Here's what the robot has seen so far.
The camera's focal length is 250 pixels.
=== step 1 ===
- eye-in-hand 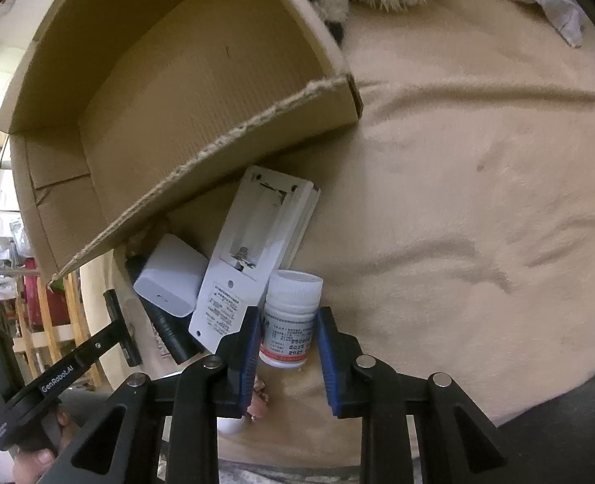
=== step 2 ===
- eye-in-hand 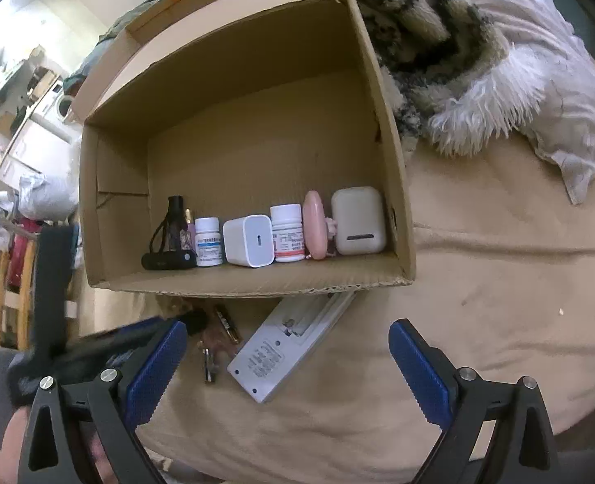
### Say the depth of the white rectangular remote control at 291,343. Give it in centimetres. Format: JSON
{"result_cm": 18.5}

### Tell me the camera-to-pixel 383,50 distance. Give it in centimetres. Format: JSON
{"result_cm": 19.7}

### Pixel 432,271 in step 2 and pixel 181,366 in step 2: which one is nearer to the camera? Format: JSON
{"result": "pixel 432,271 in step 2"}

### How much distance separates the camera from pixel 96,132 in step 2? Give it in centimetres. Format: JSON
{"result_cm": 19.6}

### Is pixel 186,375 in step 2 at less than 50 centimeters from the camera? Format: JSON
{"result": true}

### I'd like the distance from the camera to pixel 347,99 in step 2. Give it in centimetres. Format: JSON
{"result_cm": 20.3}

